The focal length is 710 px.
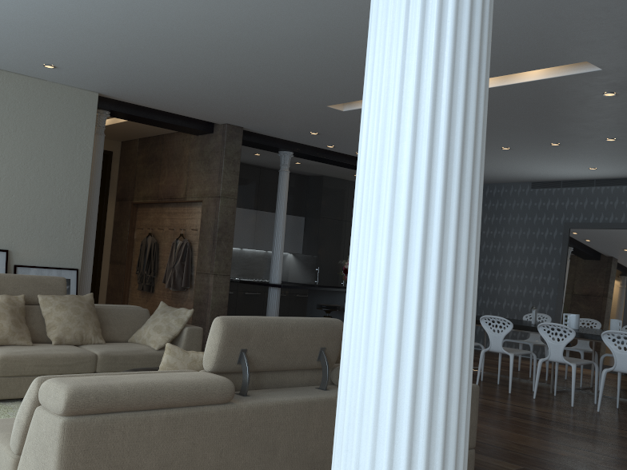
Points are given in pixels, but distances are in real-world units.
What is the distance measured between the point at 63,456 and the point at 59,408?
0.17m

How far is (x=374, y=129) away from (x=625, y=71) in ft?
18.3

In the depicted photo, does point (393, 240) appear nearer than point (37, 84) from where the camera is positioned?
Yes

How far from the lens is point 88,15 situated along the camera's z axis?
542cm

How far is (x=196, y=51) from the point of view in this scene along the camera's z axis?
20.2 ft

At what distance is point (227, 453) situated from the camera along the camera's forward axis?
3007 mm

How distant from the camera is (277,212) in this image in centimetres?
1045

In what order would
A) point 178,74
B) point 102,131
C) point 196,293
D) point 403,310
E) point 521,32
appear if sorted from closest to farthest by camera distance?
1. point 403,310
2. point 521,32
3. point 178,74
4. point 102,131
5. point 196,293

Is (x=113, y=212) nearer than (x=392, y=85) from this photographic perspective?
No

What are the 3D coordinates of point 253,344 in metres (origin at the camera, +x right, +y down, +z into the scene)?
(-0.28, 0.51, 3.31)

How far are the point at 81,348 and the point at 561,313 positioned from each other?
8162 mm

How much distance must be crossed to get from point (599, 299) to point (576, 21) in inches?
285

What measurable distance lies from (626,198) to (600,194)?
430 mm

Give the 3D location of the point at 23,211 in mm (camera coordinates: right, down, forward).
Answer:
(-3074, -250, 7492)

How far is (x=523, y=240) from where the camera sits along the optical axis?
12273mm

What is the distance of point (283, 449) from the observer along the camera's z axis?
3.21 metres

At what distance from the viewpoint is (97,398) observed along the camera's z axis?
261 centimetres

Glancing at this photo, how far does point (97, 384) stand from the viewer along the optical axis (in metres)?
2.66

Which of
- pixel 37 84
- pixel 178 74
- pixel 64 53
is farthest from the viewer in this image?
pixel 37 84

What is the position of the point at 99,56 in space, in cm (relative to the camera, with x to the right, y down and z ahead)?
(-198, -166, 653)

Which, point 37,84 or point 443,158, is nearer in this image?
point 443,158

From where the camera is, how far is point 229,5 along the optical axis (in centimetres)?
498

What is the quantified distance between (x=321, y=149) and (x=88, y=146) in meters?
3.86
